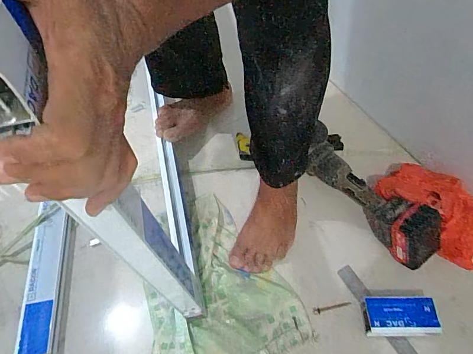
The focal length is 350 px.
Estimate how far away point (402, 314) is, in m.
0.589
